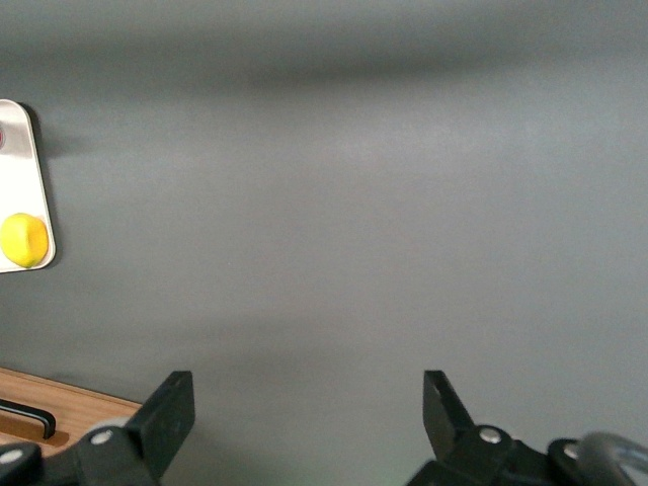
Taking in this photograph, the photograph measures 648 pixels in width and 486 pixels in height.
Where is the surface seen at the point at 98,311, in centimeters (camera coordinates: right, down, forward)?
(-36.7, 11.3, 64.3)

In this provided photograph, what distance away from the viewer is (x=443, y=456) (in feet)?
0.352

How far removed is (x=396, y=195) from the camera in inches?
23.96

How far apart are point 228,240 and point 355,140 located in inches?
9.75

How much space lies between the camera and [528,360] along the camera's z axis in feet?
2.119

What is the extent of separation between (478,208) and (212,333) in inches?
18.09

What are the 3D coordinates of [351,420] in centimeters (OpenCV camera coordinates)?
(3.6, 29.7, 66.4)

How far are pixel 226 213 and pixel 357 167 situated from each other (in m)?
0.212

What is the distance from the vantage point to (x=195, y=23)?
578mm

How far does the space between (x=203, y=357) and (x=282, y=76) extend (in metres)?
0.455

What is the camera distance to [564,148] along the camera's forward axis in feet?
1.950

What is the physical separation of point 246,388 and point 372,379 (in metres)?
0.205

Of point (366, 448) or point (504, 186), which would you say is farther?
point (366, 448)

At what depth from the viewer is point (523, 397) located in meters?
0.658

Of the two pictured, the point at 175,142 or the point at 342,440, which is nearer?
the point at 175,142

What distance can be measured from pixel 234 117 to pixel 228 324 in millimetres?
320

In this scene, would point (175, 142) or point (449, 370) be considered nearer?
point (175, 142)

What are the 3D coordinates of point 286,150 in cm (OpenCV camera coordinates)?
(-6.6, -13.5, 60.1)

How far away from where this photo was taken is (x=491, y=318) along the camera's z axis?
63.4 centimetres

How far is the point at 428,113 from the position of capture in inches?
23.22

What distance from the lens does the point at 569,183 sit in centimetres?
60.2
